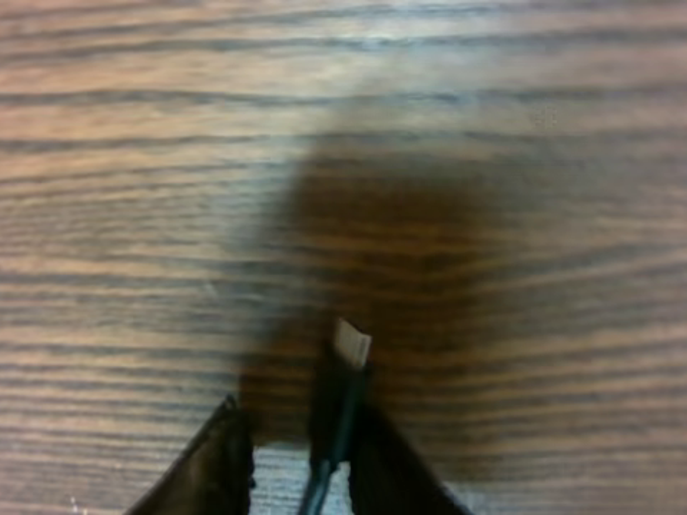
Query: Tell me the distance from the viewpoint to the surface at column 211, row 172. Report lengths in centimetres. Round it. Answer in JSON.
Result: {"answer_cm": 9}
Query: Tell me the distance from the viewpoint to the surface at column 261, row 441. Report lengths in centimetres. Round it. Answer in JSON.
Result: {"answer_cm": 10}
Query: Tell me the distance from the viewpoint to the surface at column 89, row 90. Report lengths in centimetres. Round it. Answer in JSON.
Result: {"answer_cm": 9}
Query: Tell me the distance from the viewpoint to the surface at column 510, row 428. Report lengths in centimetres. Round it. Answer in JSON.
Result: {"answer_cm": 10}
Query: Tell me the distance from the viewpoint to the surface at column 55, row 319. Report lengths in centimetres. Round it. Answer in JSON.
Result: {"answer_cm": 10}
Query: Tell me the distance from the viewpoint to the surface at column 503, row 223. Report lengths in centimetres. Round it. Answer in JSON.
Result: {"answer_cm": 9}
